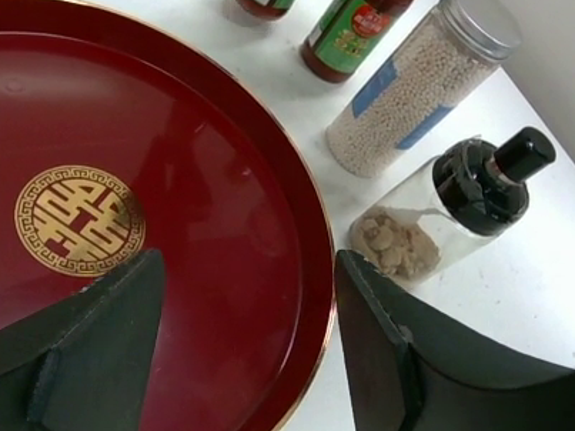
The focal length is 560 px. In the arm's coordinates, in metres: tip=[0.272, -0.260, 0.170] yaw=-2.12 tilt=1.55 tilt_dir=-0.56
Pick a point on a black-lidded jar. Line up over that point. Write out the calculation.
Black-lidded jar: at (467, 196)
Going straight down, the gripper lands at: (100, 419)
Error right in the image ≈ 0.165 m
Error up in the image ≈ 0.121 m
Image right, in the arm's axes = (cos(yaw), sin(yaw)) = (cos(-2.12), sin(-2.12)) = (-0.522, -0.853)
Image up, in the arm's axes = (-sin(yaw), cos(yaw)) = (0.853, -0.522)
Move = error right × image right + error up × image up = 0.165 × (-0.522, -0.853) + 0.121 × (0.853, -0.522) = (0.017, -0.204) m
New position = tip + move = (0.272, -0.260) + (0.017, -0.204) = (0.289, -0.464) m
Distance to move = √(0.017² + (-0.204)²) = 0.205 m
Lined up to begin with (within 0.02 m)? 0.205 ≥ 0.02, so no
